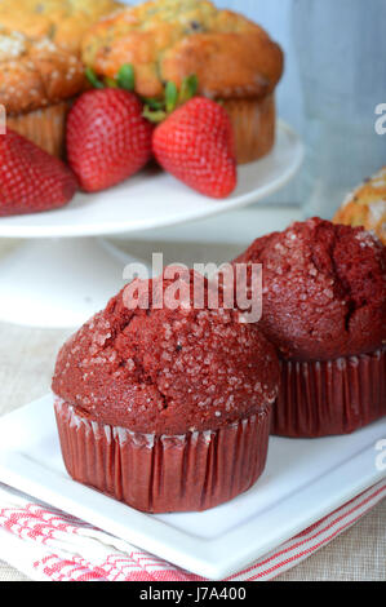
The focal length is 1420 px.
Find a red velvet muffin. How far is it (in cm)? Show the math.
Location: (167, 402)
Edges: (53, 379), (267, 425)
Span in the image = sqrt((267 - 53)**2 + (425 - 379)**2) = 219 px
Physical span ~ 7.4 cm
Depth = focal length * physical span / span in the image = 1420 * 7.4 / 219 = 48.0 cm
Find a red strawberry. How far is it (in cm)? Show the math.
Location: (107, 137)
Edges: (97, 190), (115, 89)
Span in the image = sqrt((115 - 97)**2 + (190 - 89)**2) = 103 px
Physical span ~ 4.6 cm
Depth = focal length * physical span / span in the image = 1420 * 4.6 / 103 = 63.4 cm
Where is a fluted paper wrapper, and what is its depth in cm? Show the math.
Location: (163, 461)
Edges: (62, 453), (264, 466)
Span in the image = sqrt((264 - 62)**2 + (466 - 453)**2) = 202 px
Physical span ~ 6.9 cm
Depth = focal length * physical span / span in the image = 1420 * 6.9 / 202 = 48.5 cm
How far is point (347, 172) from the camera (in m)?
0.764
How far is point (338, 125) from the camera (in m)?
0.737
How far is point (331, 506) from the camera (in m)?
0.478
